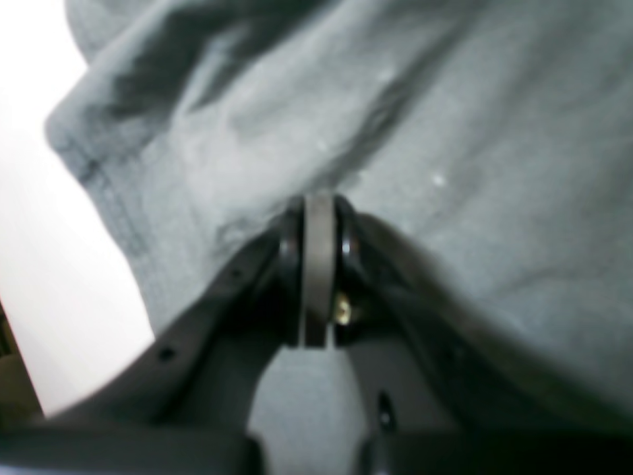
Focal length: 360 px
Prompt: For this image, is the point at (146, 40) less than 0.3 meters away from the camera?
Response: yes

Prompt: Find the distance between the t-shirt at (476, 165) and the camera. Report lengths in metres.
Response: 0.101 meters

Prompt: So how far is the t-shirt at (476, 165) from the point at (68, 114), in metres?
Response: 0.176 meters

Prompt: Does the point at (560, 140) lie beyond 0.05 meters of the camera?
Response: yes

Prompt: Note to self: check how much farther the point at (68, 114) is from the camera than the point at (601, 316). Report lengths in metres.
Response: 0.072 meters

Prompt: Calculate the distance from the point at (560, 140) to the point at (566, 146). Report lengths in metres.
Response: 0.002 meters

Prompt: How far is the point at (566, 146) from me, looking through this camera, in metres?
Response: 0.092 meters

